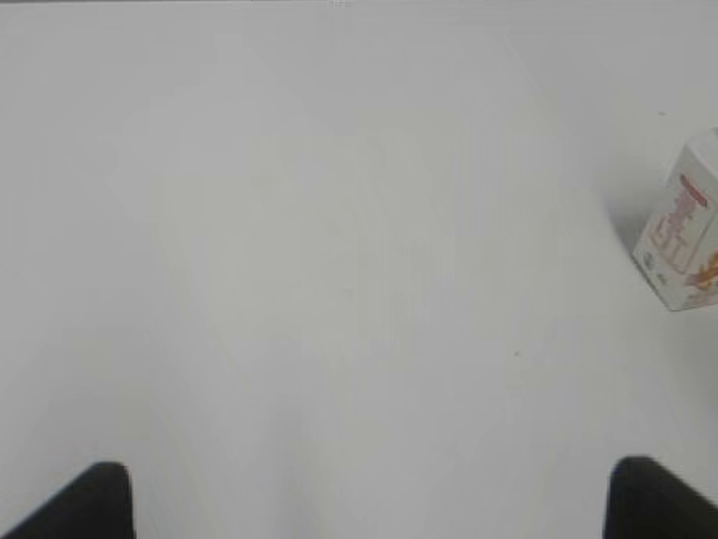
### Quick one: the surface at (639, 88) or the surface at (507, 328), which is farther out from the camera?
surface at (639, 88)

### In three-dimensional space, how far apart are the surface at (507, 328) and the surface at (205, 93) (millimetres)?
294

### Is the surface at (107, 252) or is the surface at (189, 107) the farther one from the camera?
surface at (189, 107)

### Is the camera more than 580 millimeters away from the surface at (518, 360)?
Nope

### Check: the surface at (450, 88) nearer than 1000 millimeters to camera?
Yep

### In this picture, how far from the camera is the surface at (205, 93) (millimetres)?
582

